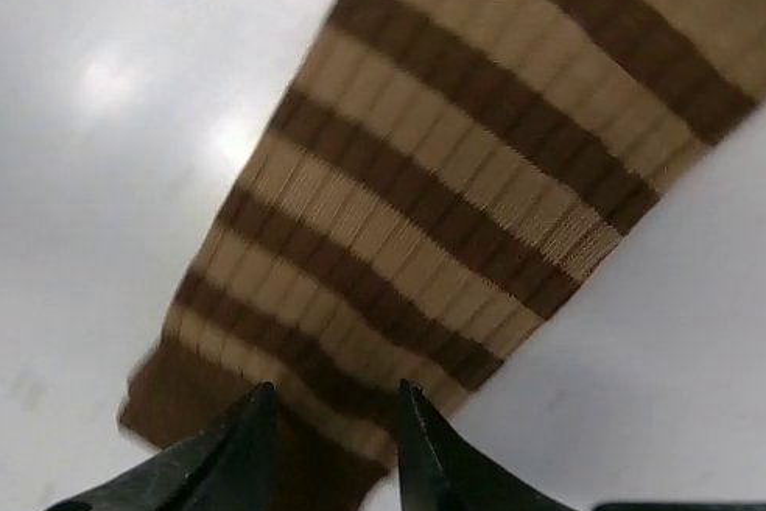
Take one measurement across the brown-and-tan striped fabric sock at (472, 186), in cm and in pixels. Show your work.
True size ≈ 7.8 cm
Opposite edges: (319, 36), (577, 289)
Size in pixels = √((577 − 319)² + (289 − 36)²) = 361 px
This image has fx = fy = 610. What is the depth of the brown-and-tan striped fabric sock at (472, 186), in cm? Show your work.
Distance from the camera = focal length × true size / size in pixels = 610 × 7.8 / 361 = 13.2 cm
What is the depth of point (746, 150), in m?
0.123
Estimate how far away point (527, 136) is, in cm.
12.3
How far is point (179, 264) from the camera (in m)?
0.153
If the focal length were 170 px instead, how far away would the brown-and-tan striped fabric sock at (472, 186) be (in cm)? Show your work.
Distance from the camera = focal length × true size / size in pixels = 170 × 7.8 / 361 = 3.7 cm
